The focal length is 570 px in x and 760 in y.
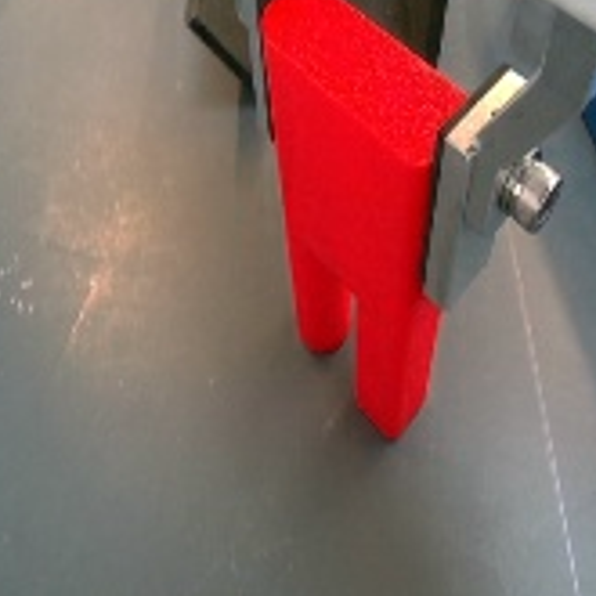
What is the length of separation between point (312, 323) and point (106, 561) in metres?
0.087

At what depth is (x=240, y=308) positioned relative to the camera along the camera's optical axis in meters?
0.217

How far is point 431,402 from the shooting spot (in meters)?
0.197

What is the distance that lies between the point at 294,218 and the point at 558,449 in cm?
10.9

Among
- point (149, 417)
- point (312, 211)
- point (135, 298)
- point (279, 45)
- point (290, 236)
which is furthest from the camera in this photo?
point (135, 298)

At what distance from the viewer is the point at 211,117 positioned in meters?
0.257

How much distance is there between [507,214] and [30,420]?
0.169 meters

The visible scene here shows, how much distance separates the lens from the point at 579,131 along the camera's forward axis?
244mm

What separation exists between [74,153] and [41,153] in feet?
0.047

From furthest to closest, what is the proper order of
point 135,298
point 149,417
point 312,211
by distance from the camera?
point 135,298 > point 149,417 > point 312,211

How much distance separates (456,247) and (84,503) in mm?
139

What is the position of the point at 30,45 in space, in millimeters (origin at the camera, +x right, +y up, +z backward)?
(-130, 93, -283)

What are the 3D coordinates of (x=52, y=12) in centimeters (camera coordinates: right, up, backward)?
(-12.3, 10.8, -29.2)

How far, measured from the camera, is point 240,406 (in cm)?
20.1

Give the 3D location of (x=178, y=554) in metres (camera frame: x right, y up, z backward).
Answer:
(-0.037, -0.061, -0.182)

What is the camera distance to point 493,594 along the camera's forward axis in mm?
170

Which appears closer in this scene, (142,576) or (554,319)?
(142,576)

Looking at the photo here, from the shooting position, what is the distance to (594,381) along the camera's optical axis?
0.196 metres

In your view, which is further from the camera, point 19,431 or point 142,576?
point 19,431

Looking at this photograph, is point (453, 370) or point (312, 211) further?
point (453, 370)

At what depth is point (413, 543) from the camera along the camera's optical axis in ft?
0.585

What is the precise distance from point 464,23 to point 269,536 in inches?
8.18

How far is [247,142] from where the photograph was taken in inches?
9.86
